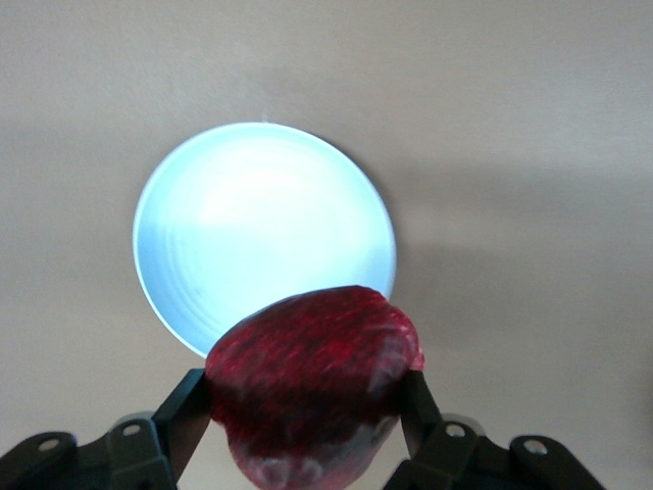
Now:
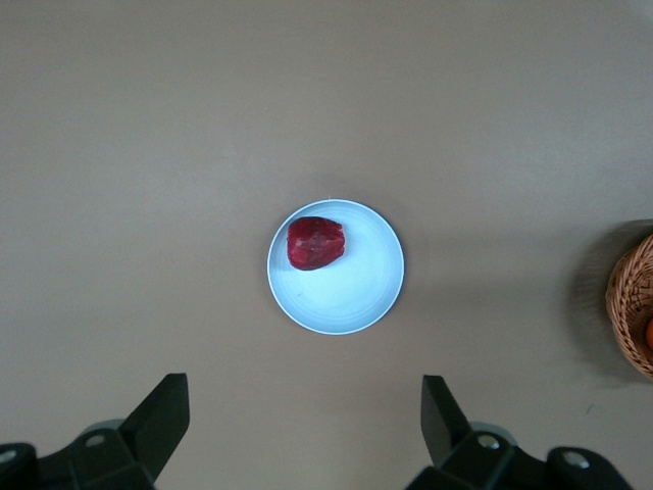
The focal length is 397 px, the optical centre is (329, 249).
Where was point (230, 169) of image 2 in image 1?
[75, 23]
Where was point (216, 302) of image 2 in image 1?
[51, 280]
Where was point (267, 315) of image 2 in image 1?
[141, 316]
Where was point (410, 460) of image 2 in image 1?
out of view
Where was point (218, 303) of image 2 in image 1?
[54, 282]
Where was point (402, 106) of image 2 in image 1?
out of view
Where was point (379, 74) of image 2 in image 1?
out of view
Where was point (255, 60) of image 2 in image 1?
out of view
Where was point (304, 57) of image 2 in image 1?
out of view
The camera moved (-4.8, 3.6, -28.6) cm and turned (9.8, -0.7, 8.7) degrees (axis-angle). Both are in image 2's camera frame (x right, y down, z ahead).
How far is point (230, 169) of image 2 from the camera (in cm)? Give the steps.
In image 1: (75, 23)
Lens distortion: small
With the camera's turn undone = (75, 23) rotated by (-9.8, 0.7, -8.7) degrees = (75, 143)
Parallax in x = 75 − 230 = -155 px
Pixels from centre = 75 − 329 = -254 px
Depth = (focal length × move right − pixels from centre × move ahead) ÷ parallax = (397 × (-4.8) − (-254) × (-28.6)) ÷ (-155) = (-1905.6 − 7264.4) ÷ (-155) = -9170 ÷ (-155) = 59.2 cm
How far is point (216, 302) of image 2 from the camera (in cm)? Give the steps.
In image 1: (51, 280)
Lens distortion: small
With the camera's turn undone = (51, 280) rotated by (-9.8, 0.7, -8.7) degrees = (61, 392)
Parallax in x = 61 − 216 = -155 px
Pixels from centre = 61 − 329 = -268 px
Depth = (focal length × move right − pixels from centre × move ahead) ÷ parallax = (397 × (-4.8) − (-268) × (-28.6)) ÷ (-155) = (-1905.6 − 7664.8) ÷ (-155) = -9570.4 ÷ (-155) = 61.7 cm
